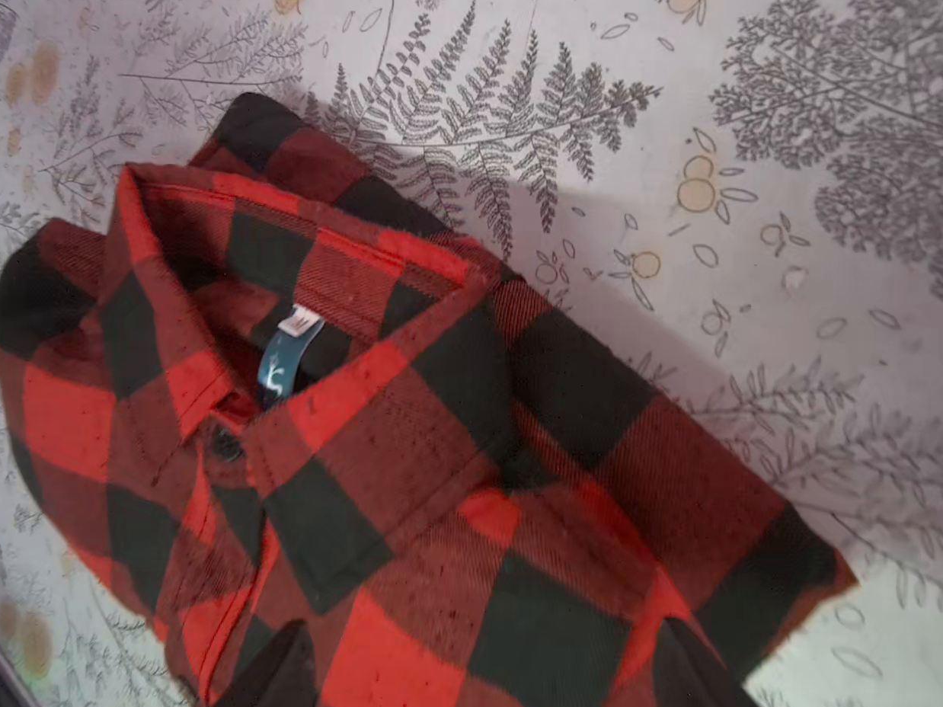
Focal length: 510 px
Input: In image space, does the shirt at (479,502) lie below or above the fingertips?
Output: Above.
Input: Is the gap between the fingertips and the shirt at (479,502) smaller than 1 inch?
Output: No.
